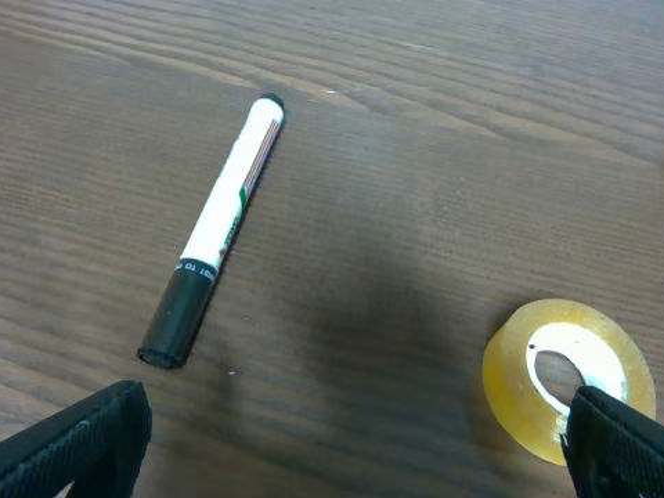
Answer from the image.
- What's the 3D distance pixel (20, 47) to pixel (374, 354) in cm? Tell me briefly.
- 25.8cm or so.
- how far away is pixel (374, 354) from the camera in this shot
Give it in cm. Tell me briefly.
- It's about 17.0cm away.
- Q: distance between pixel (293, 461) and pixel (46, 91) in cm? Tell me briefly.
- Just about 22.2cm.
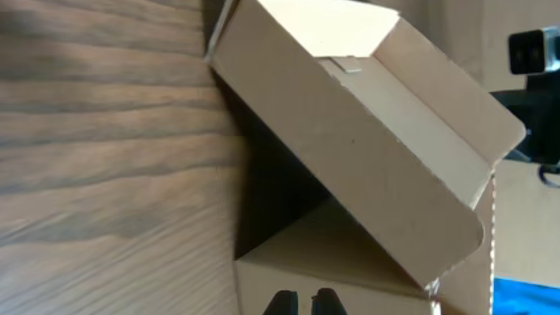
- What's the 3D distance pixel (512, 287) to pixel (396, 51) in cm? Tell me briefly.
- 90.7cm or so.
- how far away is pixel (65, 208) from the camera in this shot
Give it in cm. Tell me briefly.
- It's about 14.1cm away.
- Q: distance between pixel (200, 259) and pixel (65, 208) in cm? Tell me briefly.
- Just about 7.0cm.
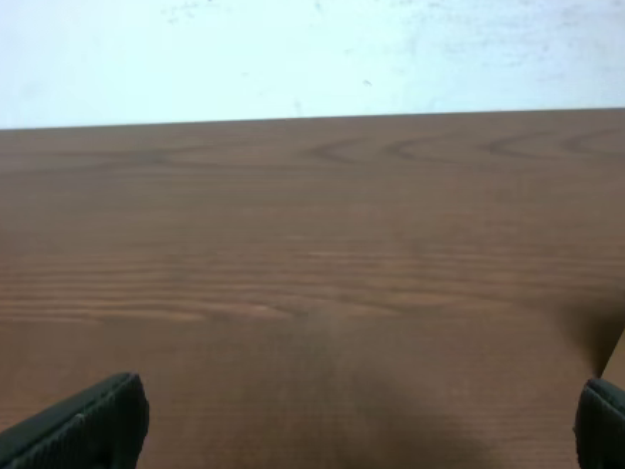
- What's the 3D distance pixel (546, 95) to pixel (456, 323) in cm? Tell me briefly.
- 40.3cm or so.
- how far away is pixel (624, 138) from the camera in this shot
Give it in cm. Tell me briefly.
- It's about 50.1cm away.
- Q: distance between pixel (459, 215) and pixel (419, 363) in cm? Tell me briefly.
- Just about 17.1cm.
